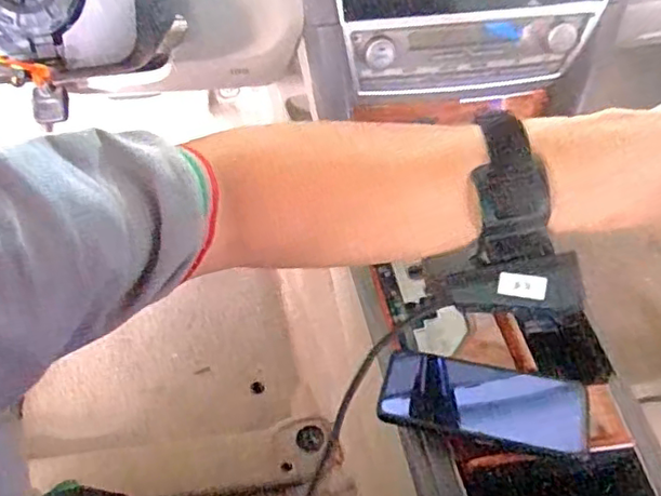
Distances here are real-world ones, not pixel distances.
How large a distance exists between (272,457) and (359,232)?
53.0cm

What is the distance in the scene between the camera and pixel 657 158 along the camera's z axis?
0.345 m

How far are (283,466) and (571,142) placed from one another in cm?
58.4

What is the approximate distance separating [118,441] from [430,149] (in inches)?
26.00

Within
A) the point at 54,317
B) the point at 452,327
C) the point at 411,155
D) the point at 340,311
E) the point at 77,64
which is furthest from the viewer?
the point at 340,311

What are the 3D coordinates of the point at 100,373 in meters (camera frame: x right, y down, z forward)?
(-0.331, 0.180, 0.890)

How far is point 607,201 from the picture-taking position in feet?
1.160

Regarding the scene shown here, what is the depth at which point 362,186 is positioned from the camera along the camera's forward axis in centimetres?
35.3

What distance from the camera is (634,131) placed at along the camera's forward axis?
1.131ft

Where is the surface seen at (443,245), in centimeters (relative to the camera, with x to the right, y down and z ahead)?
(6.2, -0.1, 36.3)

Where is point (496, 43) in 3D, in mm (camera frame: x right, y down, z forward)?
(149, -185, 598)

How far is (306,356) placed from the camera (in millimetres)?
883

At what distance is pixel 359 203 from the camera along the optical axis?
356 mm

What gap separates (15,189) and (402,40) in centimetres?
41.0

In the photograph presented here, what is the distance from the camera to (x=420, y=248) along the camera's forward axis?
0.365 metres

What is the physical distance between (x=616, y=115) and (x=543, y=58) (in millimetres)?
292

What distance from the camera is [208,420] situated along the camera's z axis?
850mm

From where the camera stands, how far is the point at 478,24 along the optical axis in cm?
58.2

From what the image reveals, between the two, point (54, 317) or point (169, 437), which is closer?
point (54, 317)

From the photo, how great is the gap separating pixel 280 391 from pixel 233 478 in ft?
0.442

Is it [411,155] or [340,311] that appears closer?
[411,155]

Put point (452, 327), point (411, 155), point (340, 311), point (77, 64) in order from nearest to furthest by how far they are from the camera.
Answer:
point (411, 155) → point (77, 64) → point (452, 327) → point (340, 311)

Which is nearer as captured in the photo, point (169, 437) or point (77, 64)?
point (77, 64)
